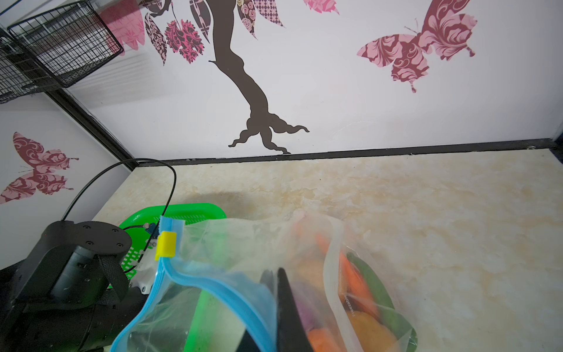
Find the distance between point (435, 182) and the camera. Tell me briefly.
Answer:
Relative to the camera, point (435, 182) sits at a depth of 0.374 m.
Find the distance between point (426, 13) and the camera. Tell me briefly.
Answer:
Relative to the camera, point (426, 13) sits at a depth of 0.318 m.
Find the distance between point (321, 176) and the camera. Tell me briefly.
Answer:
Relative to the camera, point (321, 176) sits at a depth of 0.464 m.
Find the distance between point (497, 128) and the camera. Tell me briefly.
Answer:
Relative to the camera, point (497, 128) sits at a depth of 0.399 m.
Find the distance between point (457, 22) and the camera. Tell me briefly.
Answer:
Relative to the camera, point (457, 22) sits at a depth of 0.317 m.
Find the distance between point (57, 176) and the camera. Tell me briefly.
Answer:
Relative to the camera, point (57, 176) sits at a depth of 0.596 m.
